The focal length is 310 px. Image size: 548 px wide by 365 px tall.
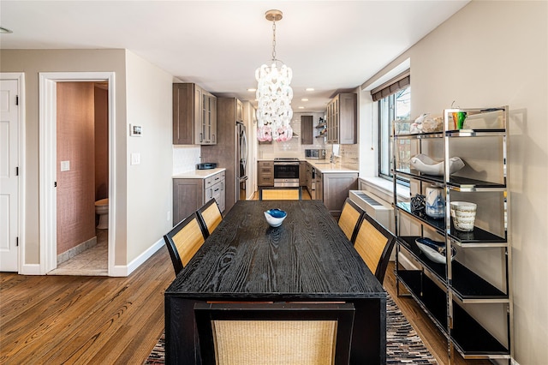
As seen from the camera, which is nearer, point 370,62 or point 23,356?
point 23,356

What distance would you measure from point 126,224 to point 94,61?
1.71 metres

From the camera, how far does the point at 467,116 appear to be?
7.00ft

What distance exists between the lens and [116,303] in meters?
2.62

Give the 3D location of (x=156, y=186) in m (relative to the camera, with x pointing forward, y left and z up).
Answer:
(3.94, 1.52, -0.05)

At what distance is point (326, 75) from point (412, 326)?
11.0ft

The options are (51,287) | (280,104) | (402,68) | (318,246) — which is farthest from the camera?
(402,68)

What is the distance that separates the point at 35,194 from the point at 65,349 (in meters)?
1.86

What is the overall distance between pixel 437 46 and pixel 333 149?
197 inches

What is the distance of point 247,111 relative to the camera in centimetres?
714

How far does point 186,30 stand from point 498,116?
2452mm

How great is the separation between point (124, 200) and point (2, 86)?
1.69 metres

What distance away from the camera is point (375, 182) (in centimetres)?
461

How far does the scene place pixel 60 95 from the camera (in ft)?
11.3

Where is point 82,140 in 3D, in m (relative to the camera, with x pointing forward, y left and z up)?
(3.84, 2.40, 0.53)

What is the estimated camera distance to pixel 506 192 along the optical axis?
1.73 m

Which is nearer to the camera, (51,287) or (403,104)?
(51,287)

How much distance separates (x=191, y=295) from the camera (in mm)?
1196

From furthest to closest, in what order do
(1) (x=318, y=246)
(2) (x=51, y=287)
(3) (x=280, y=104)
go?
(2) (x=51, y=287)
(3) (x=280, y=104)
(1) (x=318, y=246)

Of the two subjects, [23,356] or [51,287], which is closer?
[23,356]

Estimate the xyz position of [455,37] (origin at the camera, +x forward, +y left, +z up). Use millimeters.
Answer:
(2330, -1387, 1107)

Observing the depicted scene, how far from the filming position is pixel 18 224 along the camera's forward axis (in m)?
3.18

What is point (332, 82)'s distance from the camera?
15.9ft
